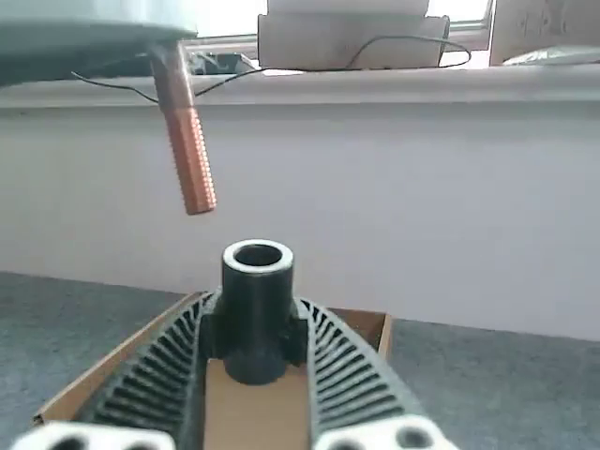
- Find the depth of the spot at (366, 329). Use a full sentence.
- The distance between the lens and the spot at (366, 329) is 34.4 centimeters.
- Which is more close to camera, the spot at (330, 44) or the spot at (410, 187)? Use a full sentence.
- From the camera's viewpoint, the closer of the spot at (330, 44) and the spot at (410, 187) is the spot at (330, 44).
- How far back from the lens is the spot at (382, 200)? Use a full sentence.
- The camera's distance to the spot at (382, 200) comes out to 42.6 centimeters.
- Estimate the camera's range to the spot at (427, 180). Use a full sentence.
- In this image, the depth of the spot at (427, 180) is roughly 40.9 centimeters.
